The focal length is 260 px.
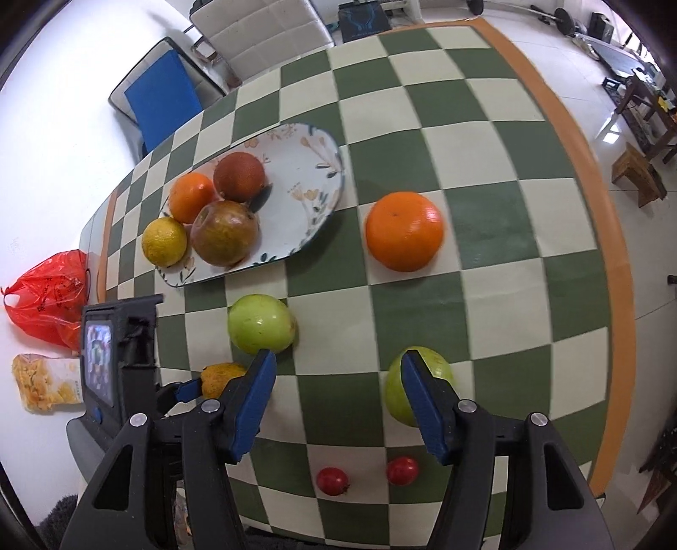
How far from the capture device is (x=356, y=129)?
0.241 m

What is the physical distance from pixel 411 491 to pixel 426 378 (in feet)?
0.641

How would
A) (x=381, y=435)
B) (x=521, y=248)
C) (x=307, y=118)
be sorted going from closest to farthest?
(x=521, y=248), (x=381, y=435), (x=307, y=118)

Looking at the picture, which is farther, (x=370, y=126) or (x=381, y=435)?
(x=370, y=126)

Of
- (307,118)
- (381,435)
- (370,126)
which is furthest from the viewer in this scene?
(307,118)

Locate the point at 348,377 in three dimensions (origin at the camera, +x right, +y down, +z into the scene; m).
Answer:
(0.010, 0.079, 0.220)

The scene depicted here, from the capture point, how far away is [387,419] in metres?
0.205

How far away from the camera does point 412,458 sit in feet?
0.631

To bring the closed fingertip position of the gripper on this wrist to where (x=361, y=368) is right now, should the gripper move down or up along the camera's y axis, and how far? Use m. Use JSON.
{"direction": "down", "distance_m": 0.034}

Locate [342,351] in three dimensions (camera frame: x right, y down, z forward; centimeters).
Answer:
(0.6, 5.7, 22.4)

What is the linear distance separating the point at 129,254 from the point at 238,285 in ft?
0.988

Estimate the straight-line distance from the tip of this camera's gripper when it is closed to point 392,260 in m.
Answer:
0.086

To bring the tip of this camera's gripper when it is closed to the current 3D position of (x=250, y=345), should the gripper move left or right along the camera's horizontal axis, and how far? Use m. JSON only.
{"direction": "left", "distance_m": 0.072}

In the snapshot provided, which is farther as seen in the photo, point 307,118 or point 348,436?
point 307,118

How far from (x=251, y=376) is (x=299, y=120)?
29.3 cm

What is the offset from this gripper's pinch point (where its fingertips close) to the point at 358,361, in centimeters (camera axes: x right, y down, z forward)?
(1.8, 2.8, 9.0)

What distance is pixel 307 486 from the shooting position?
22.0 cm

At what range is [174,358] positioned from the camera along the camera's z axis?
297 mm

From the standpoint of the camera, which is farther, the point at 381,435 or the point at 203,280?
the point at 203,280

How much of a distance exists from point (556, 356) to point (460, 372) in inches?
3.69

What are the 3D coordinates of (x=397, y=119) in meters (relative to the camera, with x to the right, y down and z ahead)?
(0.064, -0.176, 0.227)

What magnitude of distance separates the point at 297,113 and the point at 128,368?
0.316 m

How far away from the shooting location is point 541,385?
162mm

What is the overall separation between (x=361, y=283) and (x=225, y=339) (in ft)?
0.534

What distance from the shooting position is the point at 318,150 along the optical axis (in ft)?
0.766

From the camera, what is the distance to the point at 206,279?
0.823 ft

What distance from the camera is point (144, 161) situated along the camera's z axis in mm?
398
